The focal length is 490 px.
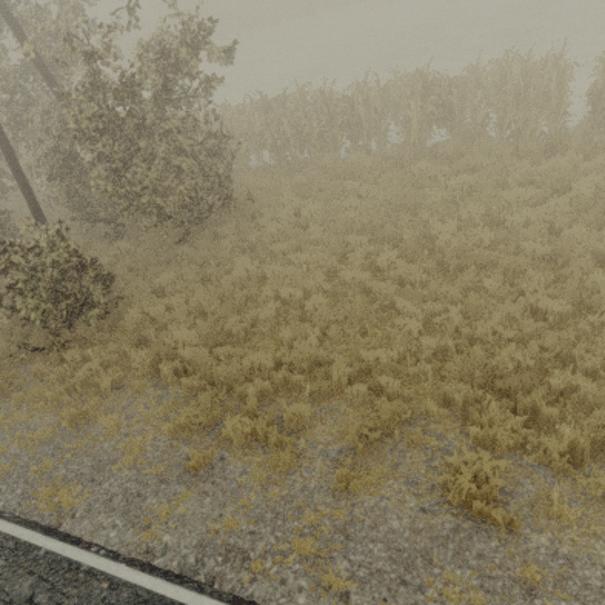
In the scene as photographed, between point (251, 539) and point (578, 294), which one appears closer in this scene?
point (251, 539)

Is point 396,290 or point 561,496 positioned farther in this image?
point 396,290

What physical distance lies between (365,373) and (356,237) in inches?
160

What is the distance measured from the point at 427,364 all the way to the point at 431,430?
134cm

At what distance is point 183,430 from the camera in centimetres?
801

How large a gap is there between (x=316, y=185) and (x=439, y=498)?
33.9 feet

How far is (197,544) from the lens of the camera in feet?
20.3

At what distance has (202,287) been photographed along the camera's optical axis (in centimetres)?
1115

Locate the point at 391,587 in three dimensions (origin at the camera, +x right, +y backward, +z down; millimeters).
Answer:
(1024, -5453, 3288)

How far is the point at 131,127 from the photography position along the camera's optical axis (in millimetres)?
11540

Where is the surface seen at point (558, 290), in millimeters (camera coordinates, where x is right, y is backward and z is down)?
(4243, -9192, -114)

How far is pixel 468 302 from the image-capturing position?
9267mm

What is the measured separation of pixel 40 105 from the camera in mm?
15042

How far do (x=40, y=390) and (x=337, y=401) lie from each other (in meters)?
5.80

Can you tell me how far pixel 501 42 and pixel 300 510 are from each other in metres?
23.8

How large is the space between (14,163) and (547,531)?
13.0 meters

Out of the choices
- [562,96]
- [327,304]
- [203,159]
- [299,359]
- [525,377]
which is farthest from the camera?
[562,96]

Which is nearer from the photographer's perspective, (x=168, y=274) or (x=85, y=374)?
(x=85, y=374)

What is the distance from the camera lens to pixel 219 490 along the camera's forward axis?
6.89 m

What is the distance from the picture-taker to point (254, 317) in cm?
1034

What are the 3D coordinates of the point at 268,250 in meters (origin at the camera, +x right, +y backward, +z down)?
(-0.87, -11.95, -1.17)

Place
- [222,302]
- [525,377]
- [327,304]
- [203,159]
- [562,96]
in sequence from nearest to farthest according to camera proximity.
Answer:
[525,377]
[327,304]
[222,302]
[203,159]
[562,96]

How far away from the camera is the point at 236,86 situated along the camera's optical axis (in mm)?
30385
